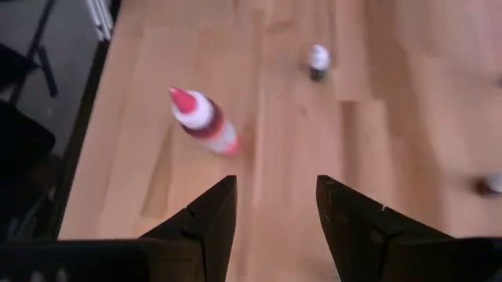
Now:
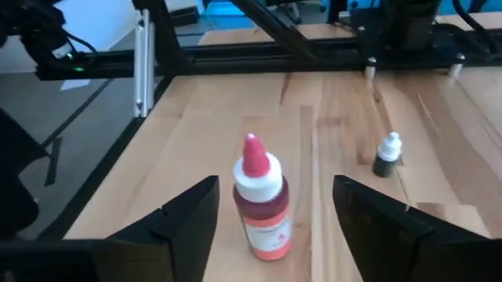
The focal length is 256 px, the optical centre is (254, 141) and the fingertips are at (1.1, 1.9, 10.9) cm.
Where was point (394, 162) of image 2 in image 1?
[324, 69]
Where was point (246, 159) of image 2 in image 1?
[179, 103]
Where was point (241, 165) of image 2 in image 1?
[177, 108]
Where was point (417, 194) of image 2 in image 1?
[341, 93]
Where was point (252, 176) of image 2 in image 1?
[187, 113]
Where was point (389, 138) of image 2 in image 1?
[316, 51]
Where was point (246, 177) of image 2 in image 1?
[184, 115]
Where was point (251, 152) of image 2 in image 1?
[180, 99]
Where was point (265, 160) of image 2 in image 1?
[193, 100]
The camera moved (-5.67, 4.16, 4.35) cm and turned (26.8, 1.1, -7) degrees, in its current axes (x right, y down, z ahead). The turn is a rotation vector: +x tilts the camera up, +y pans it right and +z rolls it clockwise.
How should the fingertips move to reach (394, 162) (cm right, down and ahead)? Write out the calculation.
Match in image 1: (324, 69)
Lens distortion: small
Without the rotation = (324, 69) rotated by (-26.8, -1.1, 7) degrees = (319, 200)
Parallax in x = 319 − 394 = -75 px
Pixels from centre = 319 − 254 = 65 px
Depth = (focal length × move right − pixels from centre × move ahead) / parallax = (256 × (-5.67) − 65 × 4.35) / (-75) = (-1451.52 − 282.75) / (-75) = -1734.27 / (-75) = 23.1 cm
Right of the camera ≈ 12.8 cm
Down from the camera ≈ 1.9 cm
From the fingertips = (right, down, depth) − fingertips = (12.8, 1.9, 23.1) − (1.1, 1.9, 10.9) = (11.7, 0.0, 12.2) cm
Between the fingers? no
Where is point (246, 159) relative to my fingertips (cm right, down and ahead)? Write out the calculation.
Match in image 1: (179, 103)
Lens distortion: small
Without the rotation = (179, 103) rotated by (-26.8, -1.1, 7) degrees = (169, 216)
Parallax in x = 169 − 246 = -77 px
Pixels from centre = 169 − 254 = -85 px
Depth = (focal length × move right − pixels from centre × move ahead) / parallax = (256 × (-5.67) − (-85) × 4.35) / (-77) = (-1451.52 − (-369.75)) / (-77) = -1081.77 / (-77) = 14.0 cm
Right of the camera = (x − centre x) × depth / focal length = (246 − 254) × 14.0 / 256 = -0.4 cm
Down from the camera = (y − centre y) × depth / focal length = (159 − 141) × 14.0 / 256 = 1.0 cm
From the fingertips = (right, down, depth) − fingertips = (-0.4, 1.0, 14.0) − (1.1, 1.9, 10.9) = (-1.5, -0.9, 3.1) cm
Between the fingers? no
